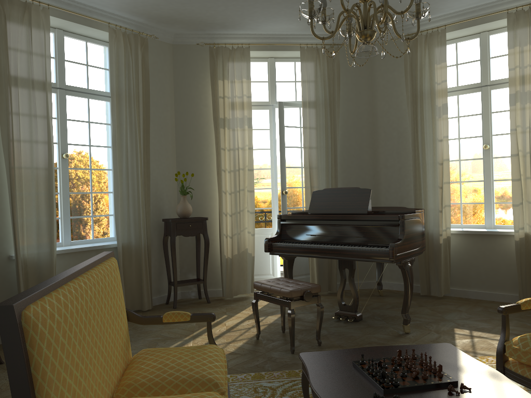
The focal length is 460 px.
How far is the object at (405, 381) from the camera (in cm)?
221.0
